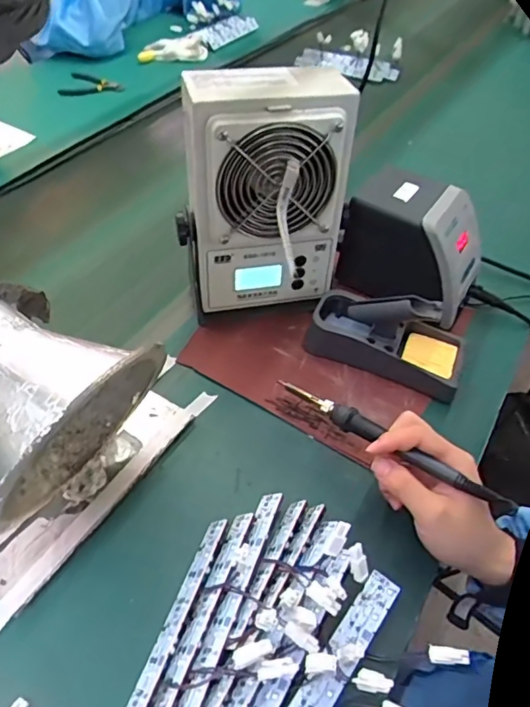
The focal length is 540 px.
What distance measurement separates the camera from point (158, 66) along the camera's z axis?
120.3 centimetres

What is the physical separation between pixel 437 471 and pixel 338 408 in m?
0.10

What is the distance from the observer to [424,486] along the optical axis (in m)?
0.42

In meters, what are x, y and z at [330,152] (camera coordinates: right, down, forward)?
(0.060, -0.184, 0.495)

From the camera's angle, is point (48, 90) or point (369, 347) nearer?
point (369, 347)

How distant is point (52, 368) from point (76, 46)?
1110mm

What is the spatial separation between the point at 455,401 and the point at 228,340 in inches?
9.93

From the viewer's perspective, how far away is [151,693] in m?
0.37

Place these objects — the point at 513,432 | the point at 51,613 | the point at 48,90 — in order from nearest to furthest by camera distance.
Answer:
the point at 51,613 < the point at 513,432 < the point at 48,90

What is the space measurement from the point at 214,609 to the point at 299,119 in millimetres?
406

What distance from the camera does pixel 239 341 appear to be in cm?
61.3

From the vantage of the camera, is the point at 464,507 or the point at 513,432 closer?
the point at 464,507

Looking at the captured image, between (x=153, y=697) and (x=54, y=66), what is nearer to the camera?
(x=153, y=697)

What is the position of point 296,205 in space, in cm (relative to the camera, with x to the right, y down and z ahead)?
(3.0, -14.4, 52.4)

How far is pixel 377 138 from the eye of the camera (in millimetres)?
904

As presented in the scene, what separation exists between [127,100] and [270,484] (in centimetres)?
89.7

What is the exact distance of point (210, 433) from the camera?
0.52 meters

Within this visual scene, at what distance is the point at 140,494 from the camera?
0.48 m

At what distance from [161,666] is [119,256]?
1.679 ft

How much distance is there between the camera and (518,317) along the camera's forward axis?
0.66 m

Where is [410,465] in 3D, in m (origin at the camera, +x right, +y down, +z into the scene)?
(0.117, 0.089, 0.432)

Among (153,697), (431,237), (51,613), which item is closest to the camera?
(153,697)

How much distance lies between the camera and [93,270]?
722mm
